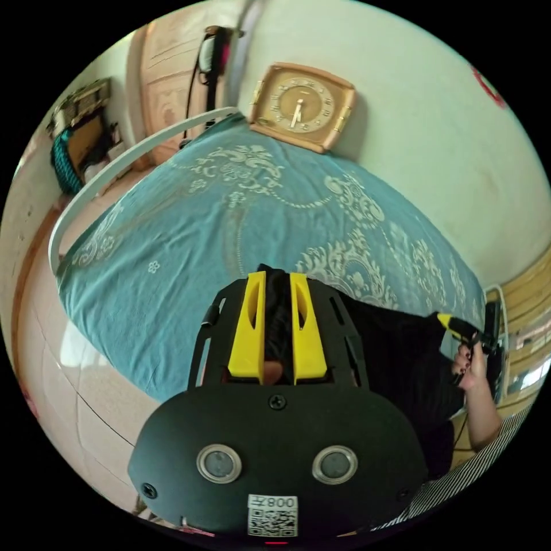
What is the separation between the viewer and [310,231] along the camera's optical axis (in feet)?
1.22

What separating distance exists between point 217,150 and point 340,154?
22.64 inches

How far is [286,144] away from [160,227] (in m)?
0.60

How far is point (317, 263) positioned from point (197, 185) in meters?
0.36

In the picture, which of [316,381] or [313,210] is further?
[313,210]

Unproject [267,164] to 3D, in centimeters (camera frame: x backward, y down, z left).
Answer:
(-44.3, -37.8, 3.5)

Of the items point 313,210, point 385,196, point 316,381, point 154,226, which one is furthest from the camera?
point 385,196

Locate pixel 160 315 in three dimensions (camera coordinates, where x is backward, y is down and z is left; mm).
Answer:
(-224, 59, 199)

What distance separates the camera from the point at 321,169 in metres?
0.50

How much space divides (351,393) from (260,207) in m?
0.39

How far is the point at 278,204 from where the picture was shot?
38.0 cm

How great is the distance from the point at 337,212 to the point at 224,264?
0.35m

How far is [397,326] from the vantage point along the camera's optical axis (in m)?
0.31

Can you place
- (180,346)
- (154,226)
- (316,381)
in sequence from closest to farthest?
(316,381), (180,346), (154,226)

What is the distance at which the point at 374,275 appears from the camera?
37.6cm

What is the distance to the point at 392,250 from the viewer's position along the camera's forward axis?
437 millimetres

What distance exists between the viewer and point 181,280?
0.26 metres

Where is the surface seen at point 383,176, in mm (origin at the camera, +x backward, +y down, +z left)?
(-623, -541, -546)

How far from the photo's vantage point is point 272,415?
43 mm

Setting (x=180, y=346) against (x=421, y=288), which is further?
(x=421, y=288)

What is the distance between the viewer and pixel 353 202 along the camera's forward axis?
47.1 cm

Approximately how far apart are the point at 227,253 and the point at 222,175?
0.26 m

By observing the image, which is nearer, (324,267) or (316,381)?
(316,381)
